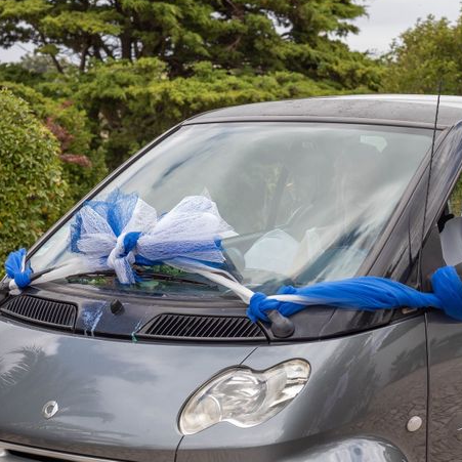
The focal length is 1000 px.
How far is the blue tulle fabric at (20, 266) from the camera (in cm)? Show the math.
Opposite edges: (13, 251), (23, 288)
Actual span ≈ 12.5 cm
Apparent span = √((23 - 13)² + (288 - 251)²) = 38 px
Distance from the camera = focal length × actual span / apparent span = 1000 × 12.5 / 38 = 328.9 cm
